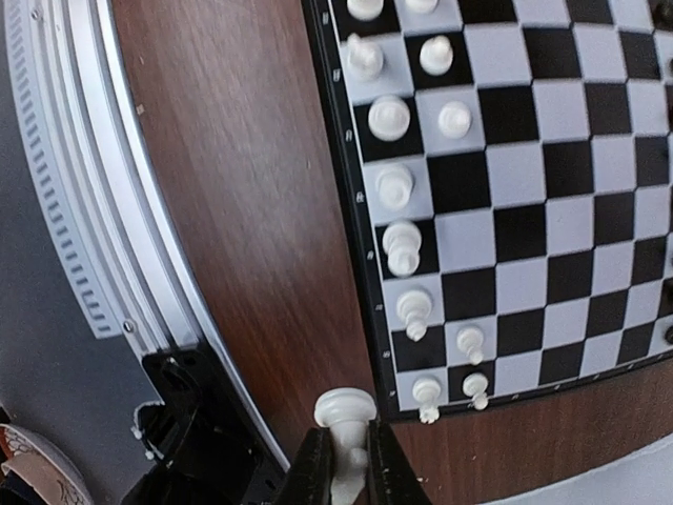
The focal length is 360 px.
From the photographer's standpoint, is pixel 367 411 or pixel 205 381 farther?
pixel 205 381

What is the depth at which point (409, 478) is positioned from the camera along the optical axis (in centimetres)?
6.5

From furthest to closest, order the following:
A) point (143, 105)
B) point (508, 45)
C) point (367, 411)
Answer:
point (143, 105)
point (508, 45)
point (367, 411)

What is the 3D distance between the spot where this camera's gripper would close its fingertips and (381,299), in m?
0.110

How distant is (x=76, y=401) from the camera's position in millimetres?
292

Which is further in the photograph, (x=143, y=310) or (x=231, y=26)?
(x=143, y=310)

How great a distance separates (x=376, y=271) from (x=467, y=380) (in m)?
0.092

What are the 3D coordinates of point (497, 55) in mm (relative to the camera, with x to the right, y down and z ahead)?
(78, -98, 149)

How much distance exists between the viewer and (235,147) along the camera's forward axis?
196mm

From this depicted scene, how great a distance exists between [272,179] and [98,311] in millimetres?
192

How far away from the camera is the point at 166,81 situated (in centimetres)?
18.8

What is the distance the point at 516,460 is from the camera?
0.814 ft

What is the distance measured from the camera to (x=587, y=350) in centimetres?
19.2

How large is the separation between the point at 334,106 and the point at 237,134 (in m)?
0.063

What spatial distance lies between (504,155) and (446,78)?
0.048m

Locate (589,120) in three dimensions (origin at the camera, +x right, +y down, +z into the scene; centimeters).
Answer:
(13.3, -7.0, 15.1)

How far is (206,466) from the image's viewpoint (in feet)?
0.682

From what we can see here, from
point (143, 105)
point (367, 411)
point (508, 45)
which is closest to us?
point (367, 411)

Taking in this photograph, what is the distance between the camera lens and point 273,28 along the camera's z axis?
17.3 centimetres

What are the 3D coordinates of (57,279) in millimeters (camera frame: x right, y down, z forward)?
(-248, 26, 243)

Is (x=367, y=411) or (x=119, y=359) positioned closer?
(x=367, y=411)

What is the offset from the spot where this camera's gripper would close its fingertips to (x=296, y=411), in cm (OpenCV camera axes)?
(-3.6, 6.9, 16.0)

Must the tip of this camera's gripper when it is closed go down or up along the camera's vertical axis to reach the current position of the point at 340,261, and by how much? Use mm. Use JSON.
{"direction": "up", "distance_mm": 48}

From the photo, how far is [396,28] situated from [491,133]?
7.0 centimetres

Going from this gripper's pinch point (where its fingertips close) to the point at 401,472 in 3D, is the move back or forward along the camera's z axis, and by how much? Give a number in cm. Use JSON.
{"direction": "back", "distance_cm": 2.6}

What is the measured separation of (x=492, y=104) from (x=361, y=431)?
15.6 cm

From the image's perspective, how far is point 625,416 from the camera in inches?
8.83
